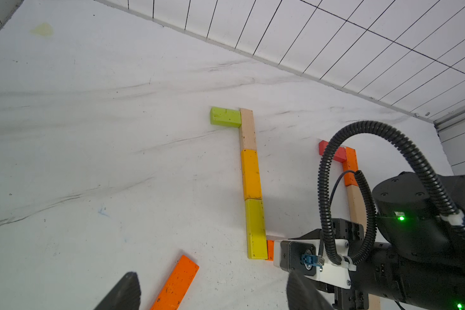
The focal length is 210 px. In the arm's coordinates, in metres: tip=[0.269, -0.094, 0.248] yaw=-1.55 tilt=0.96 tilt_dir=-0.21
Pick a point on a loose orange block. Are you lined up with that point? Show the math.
Loose orange block: pixel (171, 294)
Going straight down, the gripper lands at: (153, 274)
Gap right in the picture ≈ 0.024 m
Gap up in the picture ≈ -0.021 m
Picture right, in the arm's axes = (cos(yaw), sin(yaw)) = (cos(-1.55), sin(-1.55)) = (0.021, -1.000)
Picture up, in the arm's axes = (-sin(yaw), cos(yaw)) = (1.000, 0.021)
Move = gap right * picture right + gap up * picture up = 0.024 * (0.021, -1.000) + (-0.021) * (1.000, 0.021) = (-0.020, -0.024) m
New position = tip + move = (0.269, -0.094) + (-0.020, -0.024) = (0.249, -0.118) m
Length of the move = sqrt((-0.020)^2 + (-0.024)^2) = 0.031 m
Lined up (within 0.02 m)? 0.031 >= 0.02, so no
